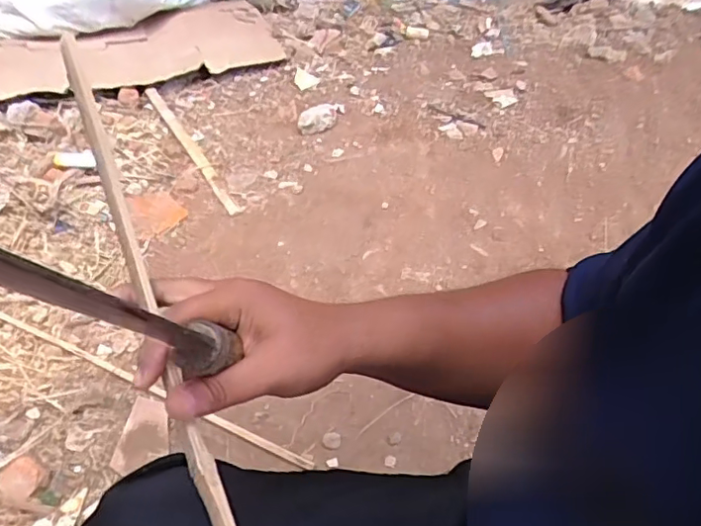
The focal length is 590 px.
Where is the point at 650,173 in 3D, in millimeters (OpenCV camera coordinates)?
(693, -207, 1359)

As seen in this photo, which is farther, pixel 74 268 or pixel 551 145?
pixel 551 145

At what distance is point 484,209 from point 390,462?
63.2 cm

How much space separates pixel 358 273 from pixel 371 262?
1.55 inches

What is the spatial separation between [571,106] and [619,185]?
0.329m

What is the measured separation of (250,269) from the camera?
1369 millimetres

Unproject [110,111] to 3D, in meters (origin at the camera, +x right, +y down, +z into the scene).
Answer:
(-0.657, -0.416, 1.615)

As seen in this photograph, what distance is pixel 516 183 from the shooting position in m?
1.362

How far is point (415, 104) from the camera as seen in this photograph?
1.634m

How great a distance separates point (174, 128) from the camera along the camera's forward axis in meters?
1.556

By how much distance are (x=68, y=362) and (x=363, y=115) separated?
0.991 meters

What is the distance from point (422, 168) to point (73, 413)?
91.2cm

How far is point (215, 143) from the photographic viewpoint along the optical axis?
1.506 m

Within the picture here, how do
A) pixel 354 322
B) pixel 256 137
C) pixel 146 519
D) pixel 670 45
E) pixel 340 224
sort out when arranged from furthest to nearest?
pixel 670 45 → pixel 256 137 → pixel 340 224 → pixel 146 519 → pixel 354 322

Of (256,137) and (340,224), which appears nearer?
(340,224)

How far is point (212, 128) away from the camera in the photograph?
1569mm

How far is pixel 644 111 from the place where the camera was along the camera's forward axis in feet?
5.016

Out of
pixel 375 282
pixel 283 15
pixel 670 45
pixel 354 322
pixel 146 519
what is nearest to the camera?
pixel 354 322

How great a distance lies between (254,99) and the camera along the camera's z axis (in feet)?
5.546

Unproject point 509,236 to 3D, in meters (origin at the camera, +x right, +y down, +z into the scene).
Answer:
(0.328, -0.054, 1.217)

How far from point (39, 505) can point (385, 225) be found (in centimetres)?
79.8

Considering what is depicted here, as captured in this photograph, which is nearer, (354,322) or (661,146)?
(354,322)

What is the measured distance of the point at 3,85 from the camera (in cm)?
164.2
